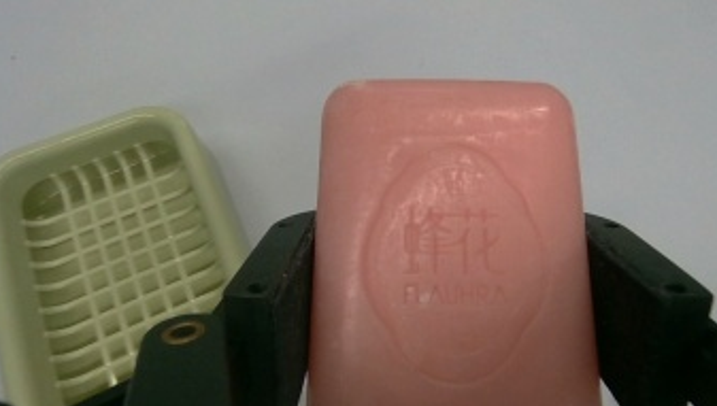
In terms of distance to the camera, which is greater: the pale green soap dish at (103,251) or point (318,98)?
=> Point (318,98).
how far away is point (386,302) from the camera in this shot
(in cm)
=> Approx. 7.8 centimetres.
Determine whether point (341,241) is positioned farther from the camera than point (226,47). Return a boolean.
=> False
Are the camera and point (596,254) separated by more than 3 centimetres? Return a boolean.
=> True
